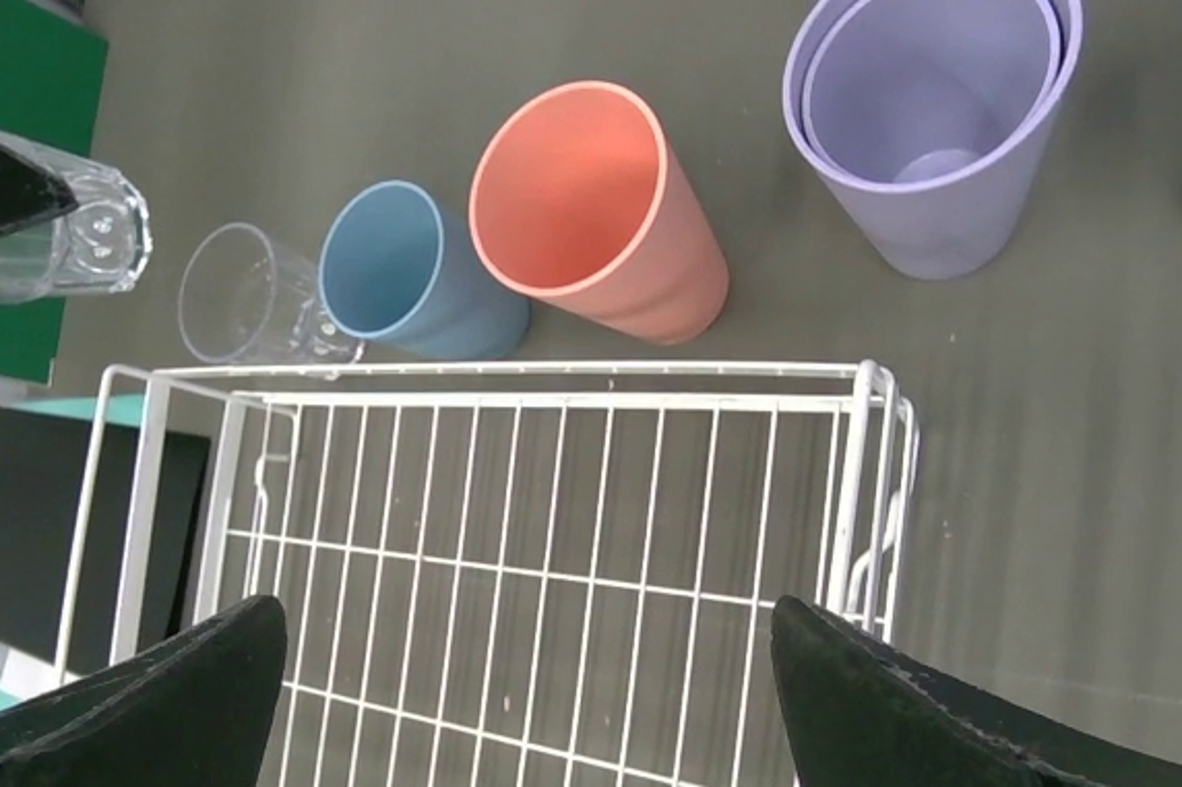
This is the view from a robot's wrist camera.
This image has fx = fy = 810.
Input: When shrinking the frame from the left edge only, which survives the crop longest, the blue cup at (403, 277) or the pink cup at (585, 215)? Answer in JSON.
Output: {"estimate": "the pink cup"}
Input: If you swept your gaze across the photo from one side edge to the other, which edge, left or right, should you start from to reach the blue cup at (403, 277) as early as possible? Answer in JSON.
Output: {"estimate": "left"}
